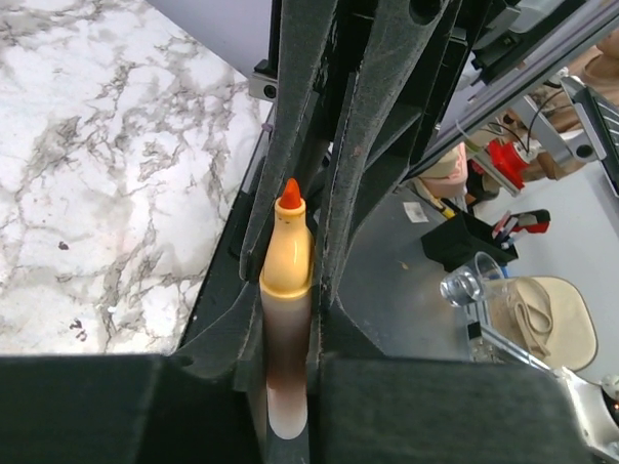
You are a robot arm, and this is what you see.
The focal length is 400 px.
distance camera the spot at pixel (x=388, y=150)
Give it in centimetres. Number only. 15.2
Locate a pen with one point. (x=287, y=264)
